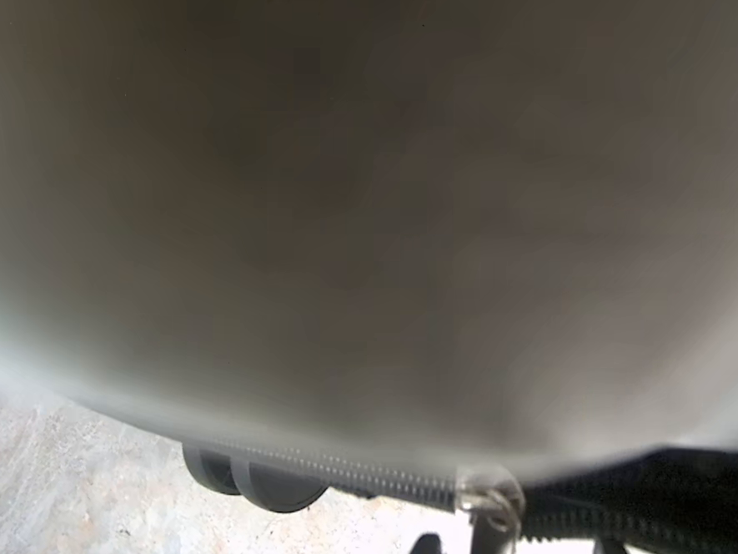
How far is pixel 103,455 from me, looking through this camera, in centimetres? Roughly 40.8 centimetres from the viewpoint.
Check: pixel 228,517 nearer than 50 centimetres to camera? Yes
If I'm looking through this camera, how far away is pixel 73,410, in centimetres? Roughly 43.8 centimetres from the viewpoint.
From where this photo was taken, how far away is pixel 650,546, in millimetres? The camera is 84 millimetres from pixel 650,546.
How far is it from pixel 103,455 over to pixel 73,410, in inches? roughly 1.9 inches
